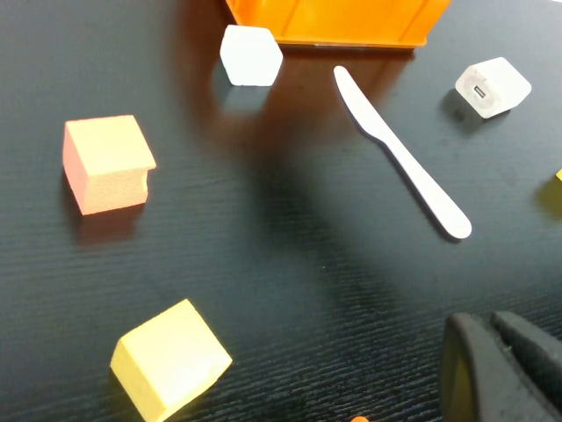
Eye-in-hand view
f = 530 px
[INFO] the point at column 28, row 51 range from camera: 35.5 cm
[INFO] depth margin the point at column 304, row 59 over the point at column 338, row 316: 14.2 cm
[INFO] proximity winner the point at column 67, row 206 vs the point at column 319, row 79: the point at column 67, row 206
[INFO] the point at column 127, row 181 camera range: 29.1 cm
[INFO] the point at column 319, row 79 distance from the point at column 127, row 181: 22.2 cm
